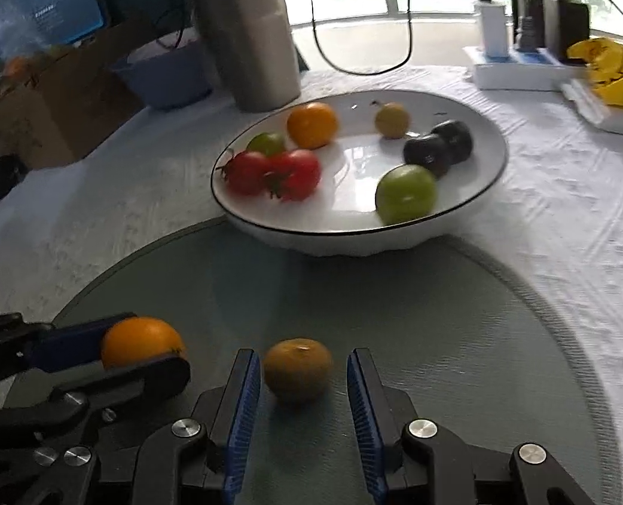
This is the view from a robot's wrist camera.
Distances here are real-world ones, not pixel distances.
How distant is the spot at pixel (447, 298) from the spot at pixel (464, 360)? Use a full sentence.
The direct distance between the spot at pixel (464, 360) and the spot at pixel (447, 298) works out to 32 mm.
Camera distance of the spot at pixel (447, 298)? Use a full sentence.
The spot at pixel (447, 298) appears at a camera distance of 155 mm.
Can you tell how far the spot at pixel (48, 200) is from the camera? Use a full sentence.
The camera's distance to the spot at pixel (48, 200) comes out to 341 mm.
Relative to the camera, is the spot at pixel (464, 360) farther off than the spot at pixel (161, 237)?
nope
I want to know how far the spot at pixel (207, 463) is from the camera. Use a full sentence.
The spot at pixel (207, 463) sits 69 mm from the camera.
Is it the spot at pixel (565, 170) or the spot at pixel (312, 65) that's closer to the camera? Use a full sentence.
Of the spot at pixel (565, 170) and the spot at pixel (312, 65), the shallower in depth is the spot at pixel (565, 170).
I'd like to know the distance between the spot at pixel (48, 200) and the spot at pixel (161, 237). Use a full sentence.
The real-world distance between the spot at pixel (48, 200) and the spot at pixel (161, 237) is approximately 231 mm.
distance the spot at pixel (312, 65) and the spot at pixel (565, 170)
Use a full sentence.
The spot at pixel (312, 65) and the spot at pixel (565, 170) are 333 mm apart.
